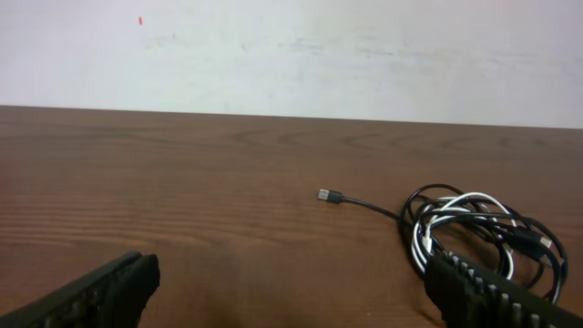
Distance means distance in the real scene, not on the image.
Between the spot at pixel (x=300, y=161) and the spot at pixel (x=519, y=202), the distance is 12.8 inches.
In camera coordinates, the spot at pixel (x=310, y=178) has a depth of 17.1 inches.
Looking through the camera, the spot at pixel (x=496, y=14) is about 21.4 inches away.
